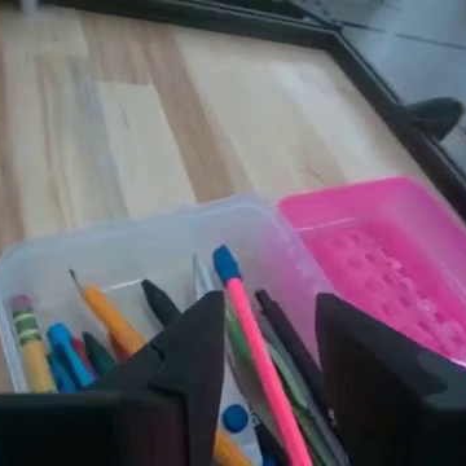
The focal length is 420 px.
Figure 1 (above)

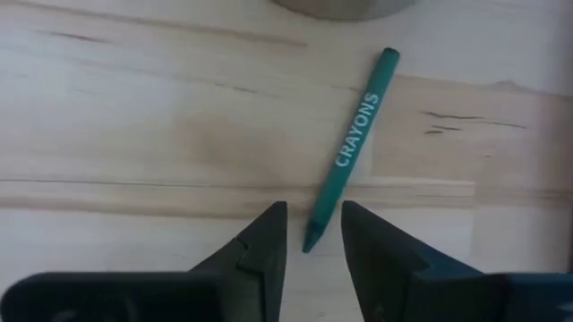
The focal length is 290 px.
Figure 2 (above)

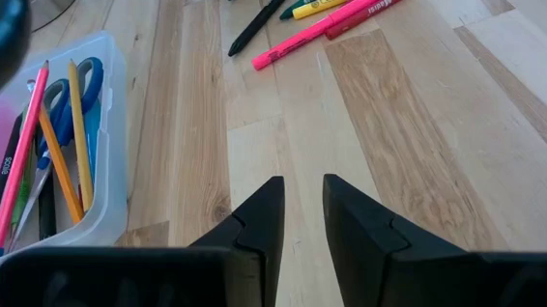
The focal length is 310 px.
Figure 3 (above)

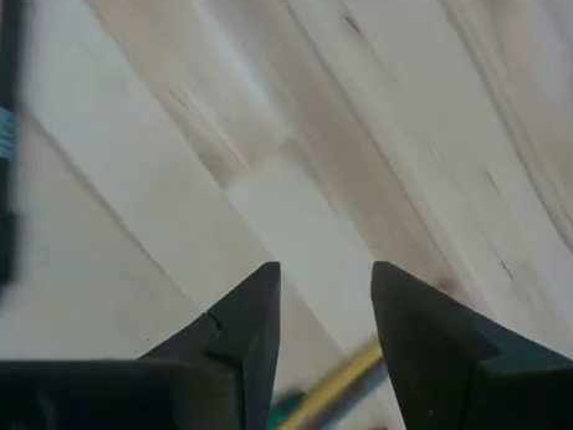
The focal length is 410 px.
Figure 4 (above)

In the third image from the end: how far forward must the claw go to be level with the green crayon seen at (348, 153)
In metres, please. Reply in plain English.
The approach depth from the fingertips to the green crayon seen at (348, 153) is about 0.019m.
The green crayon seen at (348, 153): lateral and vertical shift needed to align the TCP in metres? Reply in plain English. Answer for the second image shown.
To point right at the green crayon seen at (348, 153), I need to shift 0.015m right and 0.017m up.
